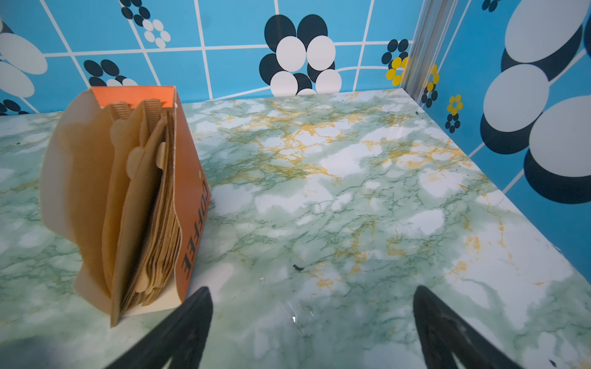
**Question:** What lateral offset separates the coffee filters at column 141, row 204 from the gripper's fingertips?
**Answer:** Around 11.1 centimeters left.

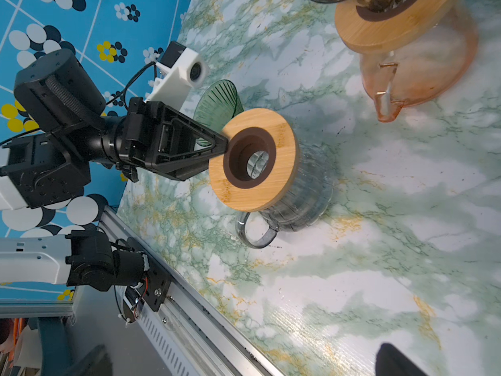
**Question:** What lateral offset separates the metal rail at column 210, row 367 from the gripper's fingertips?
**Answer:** Around 4.3 centimeters left.

